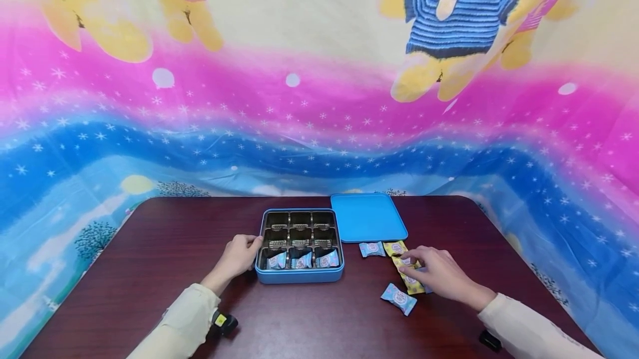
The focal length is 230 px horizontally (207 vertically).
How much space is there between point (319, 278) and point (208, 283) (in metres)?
0.216

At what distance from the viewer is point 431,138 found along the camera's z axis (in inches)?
24.70

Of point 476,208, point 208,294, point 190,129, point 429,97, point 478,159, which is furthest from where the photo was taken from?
point 476,208

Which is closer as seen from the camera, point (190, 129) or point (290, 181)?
point (190, 129)

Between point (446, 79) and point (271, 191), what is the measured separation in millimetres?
517

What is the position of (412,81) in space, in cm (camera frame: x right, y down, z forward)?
(17.8, -20.0, 43.1)

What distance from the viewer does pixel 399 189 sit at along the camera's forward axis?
0.727 m

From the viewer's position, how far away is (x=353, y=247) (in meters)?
0.575

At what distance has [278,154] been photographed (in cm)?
57.5

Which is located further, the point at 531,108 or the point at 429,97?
the point at 531,108

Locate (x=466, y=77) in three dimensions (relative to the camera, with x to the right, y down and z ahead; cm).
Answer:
(28.3, -21.3, 44.1)

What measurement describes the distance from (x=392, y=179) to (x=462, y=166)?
18.8 centimetres

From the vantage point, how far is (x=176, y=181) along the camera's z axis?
626 mm

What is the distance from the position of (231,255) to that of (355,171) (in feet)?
1.223

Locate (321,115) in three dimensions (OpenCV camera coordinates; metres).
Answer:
(0.011, -0.150, 0.494)

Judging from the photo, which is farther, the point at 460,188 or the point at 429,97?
the point at 460,188

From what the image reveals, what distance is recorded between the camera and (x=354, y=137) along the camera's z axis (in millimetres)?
533

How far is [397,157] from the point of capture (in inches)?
24.65

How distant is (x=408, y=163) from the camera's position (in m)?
0.671

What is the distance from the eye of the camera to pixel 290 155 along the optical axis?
0.573 metres

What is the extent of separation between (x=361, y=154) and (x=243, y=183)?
336 mm

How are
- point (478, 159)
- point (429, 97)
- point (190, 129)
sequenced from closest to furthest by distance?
point (429, 97) → point (190, 129) → point (478, 159)

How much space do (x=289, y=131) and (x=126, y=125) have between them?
353 millimetres
